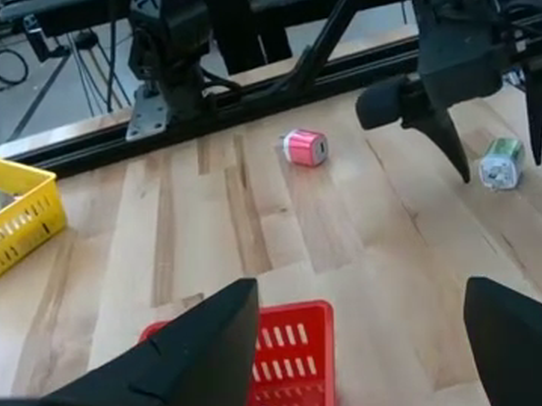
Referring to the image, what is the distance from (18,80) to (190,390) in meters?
4.689

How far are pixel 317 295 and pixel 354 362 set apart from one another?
6.5 cm

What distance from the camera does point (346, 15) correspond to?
1.824ft

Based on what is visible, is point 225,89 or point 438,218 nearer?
point 438,218

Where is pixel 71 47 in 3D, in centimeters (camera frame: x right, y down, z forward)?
(-40.1, -31.6, 103.8)

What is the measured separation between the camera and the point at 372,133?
1.662ft

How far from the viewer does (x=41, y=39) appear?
3.138 feet

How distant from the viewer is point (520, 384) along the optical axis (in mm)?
78

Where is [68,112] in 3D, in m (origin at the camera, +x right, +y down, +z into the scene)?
(-1.311, -0.592, 3.342)

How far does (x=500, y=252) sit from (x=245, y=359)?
0.289 meters

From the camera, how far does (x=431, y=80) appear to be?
305 millimetres

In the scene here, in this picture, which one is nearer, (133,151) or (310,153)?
(310,153)

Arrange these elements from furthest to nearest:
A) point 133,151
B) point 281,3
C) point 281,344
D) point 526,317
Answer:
point 281,3, point 133,151, point 281,344, point 526,317

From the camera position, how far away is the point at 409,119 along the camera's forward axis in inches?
14.85

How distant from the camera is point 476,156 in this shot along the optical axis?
0.426 m

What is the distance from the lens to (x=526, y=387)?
0.249ft

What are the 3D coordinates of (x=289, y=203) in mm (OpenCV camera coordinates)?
(18, 0, 447)

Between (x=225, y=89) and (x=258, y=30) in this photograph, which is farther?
(x=258, y=30)

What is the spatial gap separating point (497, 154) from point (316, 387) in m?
0.230

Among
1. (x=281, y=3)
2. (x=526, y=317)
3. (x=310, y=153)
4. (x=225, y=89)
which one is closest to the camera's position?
(x=526, y=317)

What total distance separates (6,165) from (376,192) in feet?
1.308

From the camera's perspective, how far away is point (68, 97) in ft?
11.808

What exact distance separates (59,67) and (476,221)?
4301 mm
